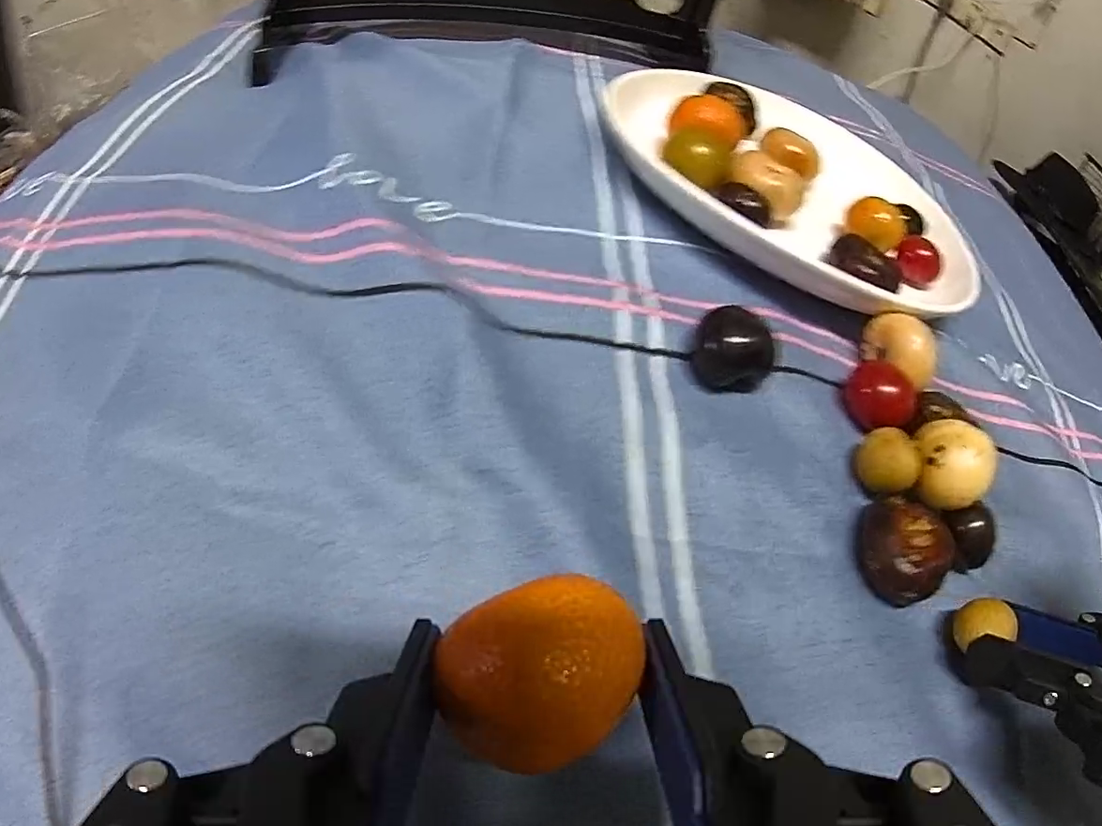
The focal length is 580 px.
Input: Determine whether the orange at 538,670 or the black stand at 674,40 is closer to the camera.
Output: The orange is closest.
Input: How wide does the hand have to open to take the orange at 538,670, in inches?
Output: 1.6 inches wide.
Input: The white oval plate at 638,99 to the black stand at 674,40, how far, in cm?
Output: Around 16.2 centimeters, point to point.
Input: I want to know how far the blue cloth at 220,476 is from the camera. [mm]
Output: Somewhere near 161 millimeters.
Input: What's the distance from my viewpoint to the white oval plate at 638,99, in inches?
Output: Estimated at 11.8 inches.
